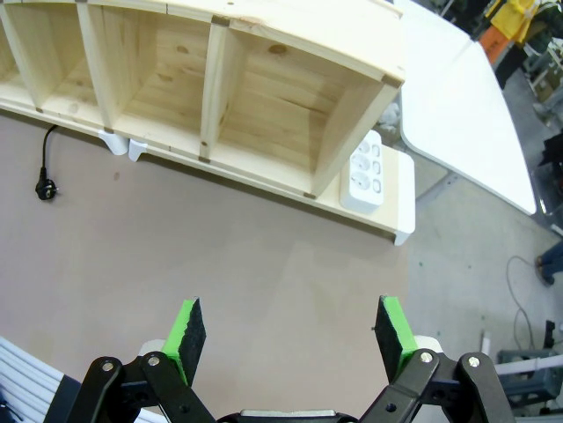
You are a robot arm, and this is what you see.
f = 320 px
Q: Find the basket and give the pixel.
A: I don't see the basket anywhere in the frame.
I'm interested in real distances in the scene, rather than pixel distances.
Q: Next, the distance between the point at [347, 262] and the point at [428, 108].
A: Estimated: 62.2 cm.
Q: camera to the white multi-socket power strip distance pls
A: Approximately 56.6 cm.
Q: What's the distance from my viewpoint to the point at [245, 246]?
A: Its depth is about 54.0 cm.
